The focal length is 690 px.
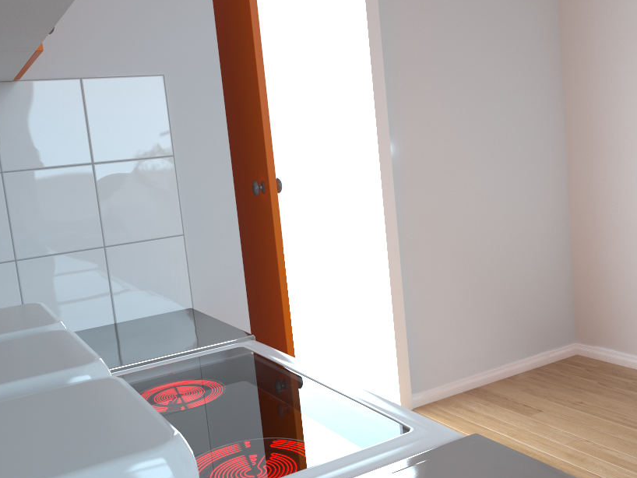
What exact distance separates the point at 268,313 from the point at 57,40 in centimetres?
86

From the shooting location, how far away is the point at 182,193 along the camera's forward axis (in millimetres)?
1626

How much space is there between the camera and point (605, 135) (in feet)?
11.0

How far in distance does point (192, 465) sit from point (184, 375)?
0.96m

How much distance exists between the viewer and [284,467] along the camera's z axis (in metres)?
0.76

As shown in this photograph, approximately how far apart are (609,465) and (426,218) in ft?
4.12

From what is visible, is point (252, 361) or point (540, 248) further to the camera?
point (540, 248)

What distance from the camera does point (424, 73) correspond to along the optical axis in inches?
122

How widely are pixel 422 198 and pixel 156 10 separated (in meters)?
1.81

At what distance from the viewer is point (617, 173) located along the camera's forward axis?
10.9 ft

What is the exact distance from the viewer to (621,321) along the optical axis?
344 centimetres

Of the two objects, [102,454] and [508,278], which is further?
[508,278]

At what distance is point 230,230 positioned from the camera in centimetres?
169

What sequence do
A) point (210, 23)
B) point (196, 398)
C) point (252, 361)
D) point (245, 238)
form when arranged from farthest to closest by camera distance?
point (245, 238) > point (210, 23) > point (252, 361) > point (196, 398)

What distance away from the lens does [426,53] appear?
3.10 meters

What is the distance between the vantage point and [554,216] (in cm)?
356

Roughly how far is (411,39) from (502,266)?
1.18m

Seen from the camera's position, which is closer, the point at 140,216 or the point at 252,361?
the point at 252,361

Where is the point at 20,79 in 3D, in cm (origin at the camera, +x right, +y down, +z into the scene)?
(-62, -33, 144)

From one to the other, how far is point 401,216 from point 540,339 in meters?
1.10

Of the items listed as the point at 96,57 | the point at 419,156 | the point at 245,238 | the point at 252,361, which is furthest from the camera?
the point at 419,156

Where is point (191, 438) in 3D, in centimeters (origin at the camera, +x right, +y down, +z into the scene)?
(-16, 25, 86)

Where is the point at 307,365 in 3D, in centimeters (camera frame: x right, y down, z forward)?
(-2, 21, 113)
